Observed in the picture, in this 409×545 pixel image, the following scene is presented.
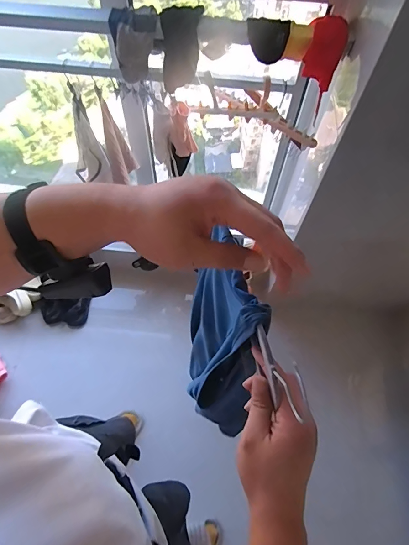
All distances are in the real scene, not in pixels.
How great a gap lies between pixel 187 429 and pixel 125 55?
60.94 inches

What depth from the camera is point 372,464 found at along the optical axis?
68.28 inches

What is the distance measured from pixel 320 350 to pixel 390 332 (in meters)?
0.36

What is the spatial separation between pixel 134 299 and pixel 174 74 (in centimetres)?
165.0

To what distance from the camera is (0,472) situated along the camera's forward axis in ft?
0.94

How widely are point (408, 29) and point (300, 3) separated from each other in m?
0.27

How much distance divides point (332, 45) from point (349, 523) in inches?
71.67

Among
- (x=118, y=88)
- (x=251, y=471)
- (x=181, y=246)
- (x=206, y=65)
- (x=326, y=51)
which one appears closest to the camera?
(x=181, y=246)

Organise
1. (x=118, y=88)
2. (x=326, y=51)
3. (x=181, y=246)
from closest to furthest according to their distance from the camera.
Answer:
(x=181, y=246)
(x=326, y=51)
(x=118, y=88)

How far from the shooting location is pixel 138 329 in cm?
224.0

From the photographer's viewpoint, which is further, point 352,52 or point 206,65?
point 206,65

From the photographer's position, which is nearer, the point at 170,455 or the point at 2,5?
the point at 2,5

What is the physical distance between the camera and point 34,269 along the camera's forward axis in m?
0.32

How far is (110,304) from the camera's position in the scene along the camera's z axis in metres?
2.29

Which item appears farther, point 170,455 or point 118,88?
point 170,455

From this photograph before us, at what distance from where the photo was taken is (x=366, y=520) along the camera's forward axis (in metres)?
1.49

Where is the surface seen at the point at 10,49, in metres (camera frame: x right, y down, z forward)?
(-0.521, -0.599, 0.931)

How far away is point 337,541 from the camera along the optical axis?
1487mm

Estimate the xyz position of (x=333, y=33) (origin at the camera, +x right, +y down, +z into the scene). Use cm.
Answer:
(29.4, -54.4, 78.6)

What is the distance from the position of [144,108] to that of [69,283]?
87.2 cm

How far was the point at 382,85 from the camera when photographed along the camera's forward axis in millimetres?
857

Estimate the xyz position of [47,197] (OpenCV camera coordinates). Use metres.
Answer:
(-0.138, -0.066, 0.305)

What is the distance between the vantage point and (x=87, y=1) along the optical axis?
2.904ft
